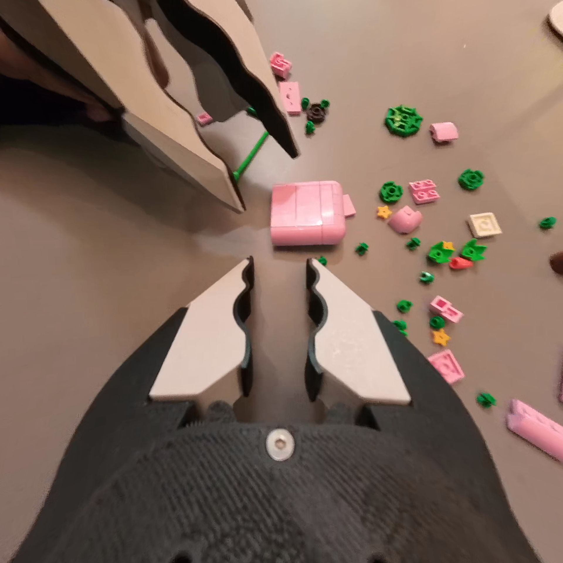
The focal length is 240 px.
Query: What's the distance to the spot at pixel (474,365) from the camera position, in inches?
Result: 5.6
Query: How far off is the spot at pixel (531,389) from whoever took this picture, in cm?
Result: 13.9
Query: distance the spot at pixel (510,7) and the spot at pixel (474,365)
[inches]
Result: 13.7
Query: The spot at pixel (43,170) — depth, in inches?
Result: 6.9
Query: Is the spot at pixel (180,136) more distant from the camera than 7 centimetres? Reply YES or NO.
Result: YES
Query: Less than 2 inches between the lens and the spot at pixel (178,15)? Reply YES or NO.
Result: NO
